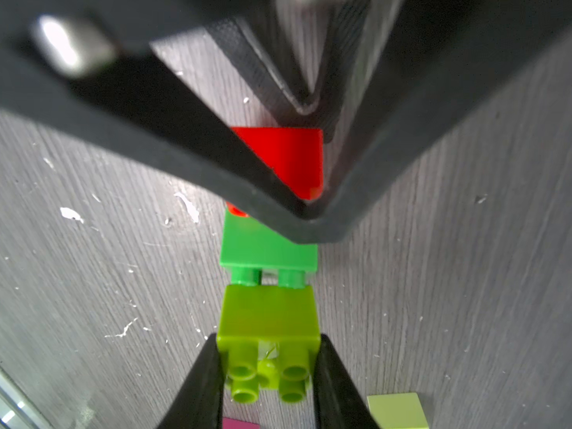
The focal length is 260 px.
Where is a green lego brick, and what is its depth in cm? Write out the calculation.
Position in the image: (269, 329)
Edge pixels: (216, 343), (319, 345)
Size in pixels = √((319 - 216)² + (345 - 343)²) = 103 px
True size ≈ 3.1 cm
Distance = focal length × true size / size in pixels = 260 × 3.1 / 103 = 7.8 cm
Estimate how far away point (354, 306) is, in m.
0.141
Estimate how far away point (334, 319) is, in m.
0.147
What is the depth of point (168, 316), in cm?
15.6
